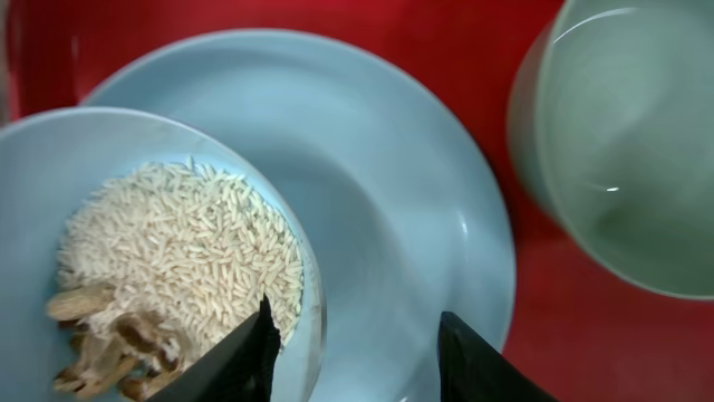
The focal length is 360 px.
Would the part of the light blue bowl seen at (75, 156) survive a crop that discards the right half of the image?
Yes

Which way, right or left, would I slide the gripper in a photo edit to move it toward the brown food scrap seen at (73, 305)?
Left

Suppose the light blue bowl seen at (75, 156) gets bumped leftward in the photo. Does that move it toward the centre?
No

